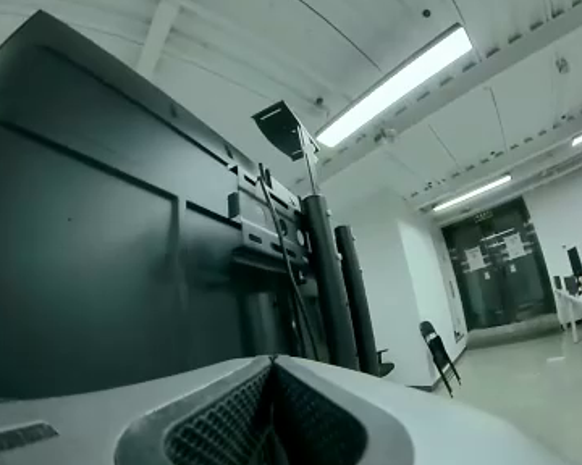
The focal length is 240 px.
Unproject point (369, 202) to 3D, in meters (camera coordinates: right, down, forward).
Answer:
(1.190, -0.452, 3.638)

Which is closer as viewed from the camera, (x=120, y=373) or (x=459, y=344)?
(x=120, y=373)

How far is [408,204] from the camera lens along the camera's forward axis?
396.6 centimetres

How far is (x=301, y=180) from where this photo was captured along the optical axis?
9.930 feet

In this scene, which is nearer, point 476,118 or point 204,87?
point 204,87

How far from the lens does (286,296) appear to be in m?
0.449

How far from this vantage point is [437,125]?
229.5cm

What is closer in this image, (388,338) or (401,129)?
(401,129)

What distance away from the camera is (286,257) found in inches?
14.53

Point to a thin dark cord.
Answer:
[296,291]

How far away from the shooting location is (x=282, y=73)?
159.0 cm

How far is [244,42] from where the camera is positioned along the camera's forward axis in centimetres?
132.8

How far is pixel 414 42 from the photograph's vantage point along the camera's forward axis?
1.404 meters

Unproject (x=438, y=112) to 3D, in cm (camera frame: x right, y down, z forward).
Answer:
(128.2, -103.4, 183.9)

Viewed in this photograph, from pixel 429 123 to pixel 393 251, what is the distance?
1.718 meters

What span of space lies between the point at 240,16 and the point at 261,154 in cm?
137.2

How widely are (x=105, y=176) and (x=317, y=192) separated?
0.499 m

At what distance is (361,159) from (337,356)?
2.289 metres
